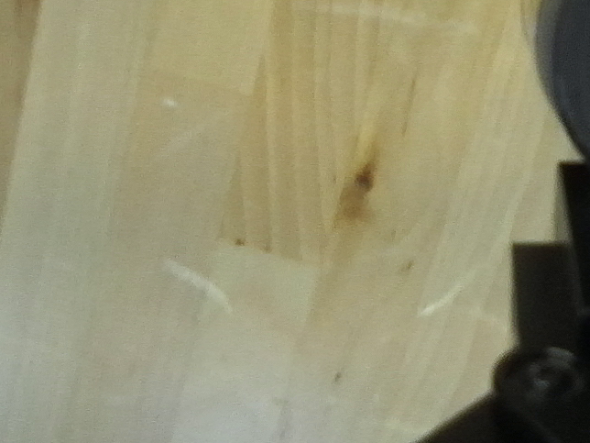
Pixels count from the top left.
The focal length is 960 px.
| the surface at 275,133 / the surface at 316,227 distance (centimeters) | 2.7 |
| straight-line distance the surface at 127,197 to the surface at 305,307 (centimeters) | 5.5 |
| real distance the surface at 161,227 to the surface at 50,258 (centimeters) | 3.2 |
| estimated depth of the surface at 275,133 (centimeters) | 25.7 |
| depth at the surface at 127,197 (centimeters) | 27.0 |
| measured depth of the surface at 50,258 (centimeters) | 27.9 |
